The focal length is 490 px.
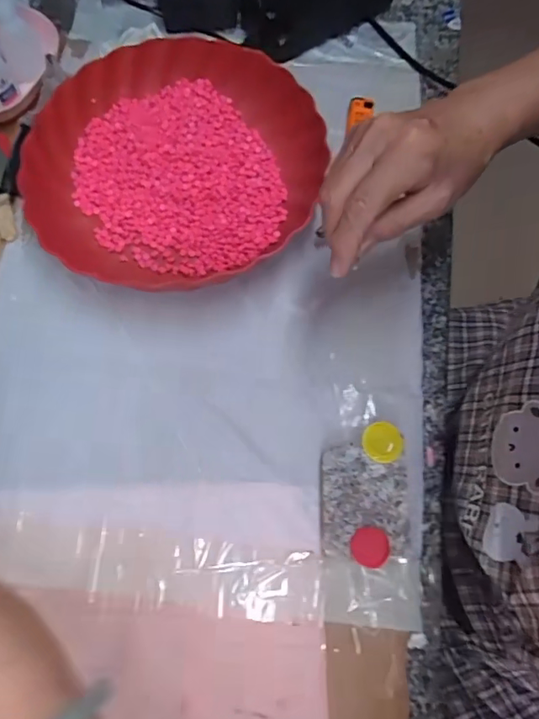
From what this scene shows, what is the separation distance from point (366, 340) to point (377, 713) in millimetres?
263

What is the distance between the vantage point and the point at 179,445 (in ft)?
1.233

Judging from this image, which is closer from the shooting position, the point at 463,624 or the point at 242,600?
the point at 242,600

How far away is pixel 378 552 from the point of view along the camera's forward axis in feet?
1.100

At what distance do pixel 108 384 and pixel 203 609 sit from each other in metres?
0.181

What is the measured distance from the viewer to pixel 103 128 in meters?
0.439

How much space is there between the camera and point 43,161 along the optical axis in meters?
0.414

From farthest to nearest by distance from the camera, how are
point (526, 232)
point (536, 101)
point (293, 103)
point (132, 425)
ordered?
point (526, 232) → point (293, 103) → point (132, 425) → point (536, 101)

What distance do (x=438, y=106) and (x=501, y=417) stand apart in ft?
0.647

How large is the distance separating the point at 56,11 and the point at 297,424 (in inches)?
20.41

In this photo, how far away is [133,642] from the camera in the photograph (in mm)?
328

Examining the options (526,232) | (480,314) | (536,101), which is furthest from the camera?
(526,232)

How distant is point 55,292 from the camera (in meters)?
0.409

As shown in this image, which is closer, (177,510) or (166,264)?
(177,510)

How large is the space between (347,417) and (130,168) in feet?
0.932

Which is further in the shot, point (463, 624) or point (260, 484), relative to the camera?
point (463, 624)

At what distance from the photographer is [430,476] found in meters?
0.379

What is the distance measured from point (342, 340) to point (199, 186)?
0.181 m

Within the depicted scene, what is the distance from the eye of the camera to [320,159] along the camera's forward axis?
410 mm

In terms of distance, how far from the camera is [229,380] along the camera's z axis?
0.393 m

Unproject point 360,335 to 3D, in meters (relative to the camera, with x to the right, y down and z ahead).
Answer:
(0.076, -0.020, 0.411)

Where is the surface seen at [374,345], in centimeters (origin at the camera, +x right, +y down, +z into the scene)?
(8.7, -1.2, 40.8)

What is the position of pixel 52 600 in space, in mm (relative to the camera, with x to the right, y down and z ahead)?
(-147, 164, 331)
